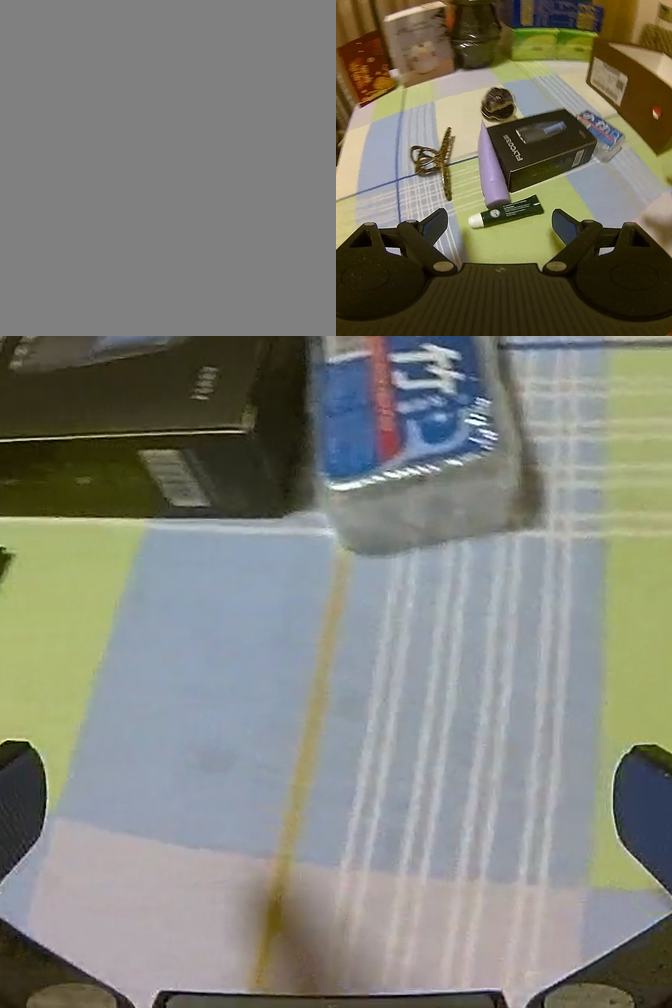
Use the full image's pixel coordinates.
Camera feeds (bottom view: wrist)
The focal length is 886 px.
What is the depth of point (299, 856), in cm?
21.1
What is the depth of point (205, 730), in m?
0.237
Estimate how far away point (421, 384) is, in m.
0.247
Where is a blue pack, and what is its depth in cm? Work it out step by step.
Pixel: (418, 415)
Edge pixels: (320, 433), (517, 397)
Apparent size = √((517 - 320)² + (433 - 397)²) = 200 px
True size ≈ 5.7 cm
Depth = focal length × true size / apparent size = 886 × 5.7 / 200 = 25.3 cm
